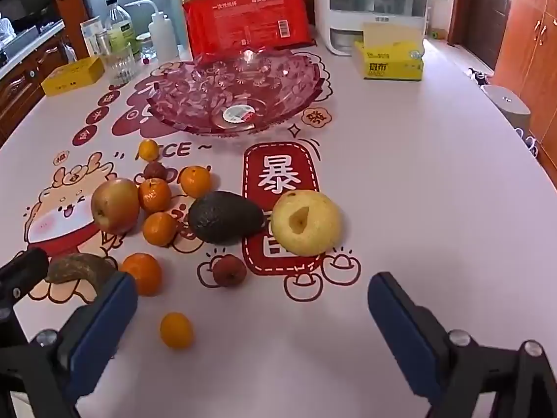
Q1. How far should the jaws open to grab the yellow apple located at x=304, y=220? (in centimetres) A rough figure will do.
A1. about 7 centimetres

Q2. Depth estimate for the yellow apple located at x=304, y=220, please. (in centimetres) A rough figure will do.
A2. about 29 centimetres

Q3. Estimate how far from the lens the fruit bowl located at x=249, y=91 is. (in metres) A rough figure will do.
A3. about 0.54 metres

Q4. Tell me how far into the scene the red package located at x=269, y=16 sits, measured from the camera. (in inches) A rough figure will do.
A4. about 24 inches

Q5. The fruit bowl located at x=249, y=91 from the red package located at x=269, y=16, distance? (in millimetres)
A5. about 223 millimetres

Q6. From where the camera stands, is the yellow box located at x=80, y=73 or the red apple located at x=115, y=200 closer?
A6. the red apple

